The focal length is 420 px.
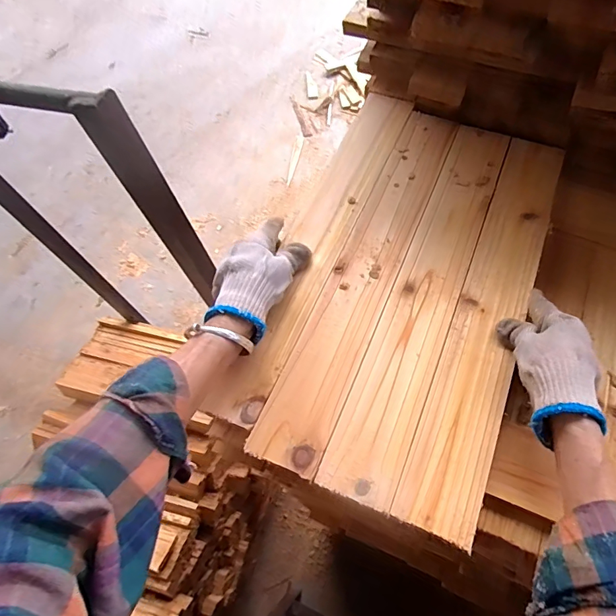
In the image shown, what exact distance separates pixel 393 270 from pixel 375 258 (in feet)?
0.084

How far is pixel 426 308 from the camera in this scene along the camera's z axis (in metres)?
0.436

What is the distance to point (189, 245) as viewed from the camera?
89.3cm

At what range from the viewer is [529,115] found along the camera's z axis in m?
0.541

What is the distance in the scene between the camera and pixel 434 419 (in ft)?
1.239

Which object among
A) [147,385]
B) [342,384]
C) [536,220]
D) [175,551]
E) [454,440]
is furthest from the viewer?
[175,551]

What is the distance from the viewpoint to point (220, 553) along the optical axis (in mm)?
1259

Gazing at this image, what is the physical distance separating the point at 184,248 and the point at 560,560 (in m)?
0.809

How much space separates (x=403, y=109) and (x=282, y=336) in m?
0.384

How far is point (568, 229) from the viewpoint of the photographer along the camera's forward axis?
1.630ft

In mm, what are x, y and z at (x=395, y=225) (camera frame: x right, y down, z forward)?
(108, -99, 496)

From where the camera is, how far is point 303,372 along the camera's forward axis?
1.390 ft

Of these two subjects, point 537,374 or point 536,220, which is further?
point 536,220

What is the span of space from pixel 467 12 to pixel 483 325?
359 millimetres

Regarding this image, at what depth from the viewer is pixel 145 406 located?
32.5cm

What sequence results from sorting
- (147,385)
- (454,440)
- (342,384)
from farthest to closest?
(342,384), (454,440), (147,385)

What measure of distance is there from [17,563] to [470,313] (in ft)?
1.298

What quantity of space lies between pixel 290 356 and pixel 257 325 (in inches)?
2.18

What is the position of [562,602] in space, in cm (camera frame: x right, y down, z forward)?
(17.1, 19.8, 25.3)

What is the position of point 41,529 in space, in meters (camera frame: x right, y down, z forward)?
(-0.153, 0.130, 0.260)

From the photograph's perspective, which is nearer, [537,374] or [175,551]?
[537,374]

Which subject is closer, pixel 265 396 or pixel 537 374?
pixel 537 374

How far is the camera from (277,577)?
5.668 feet
